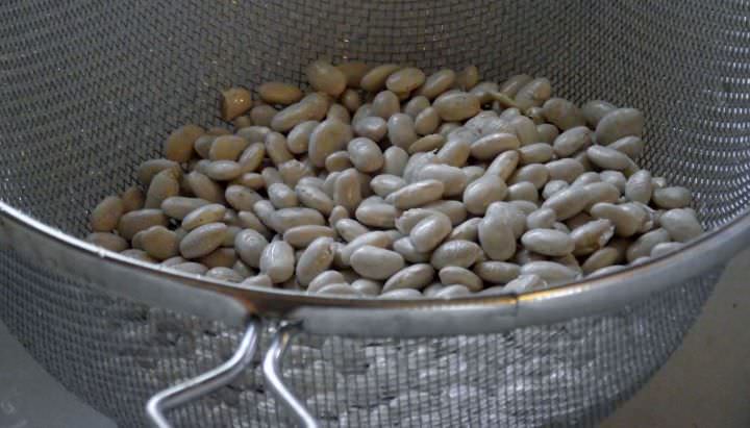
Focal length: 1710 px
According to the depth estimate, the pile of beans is 18.8 inches from the camera.
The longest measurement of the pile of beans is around 6.7 inches.
